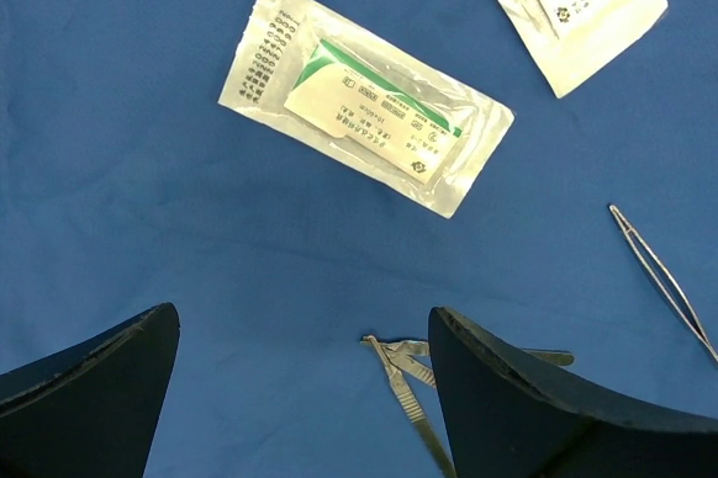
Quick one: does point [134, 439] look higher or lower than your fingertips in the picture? lower
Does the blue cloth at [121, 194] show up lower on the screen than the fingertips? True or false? false
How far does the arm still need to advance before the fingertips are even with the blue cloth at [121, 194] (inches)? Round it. 4 inches
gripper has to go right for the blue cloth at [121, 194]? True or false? false
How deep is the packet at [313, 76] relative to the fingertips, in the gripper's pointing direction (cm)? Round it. 13 centimetres
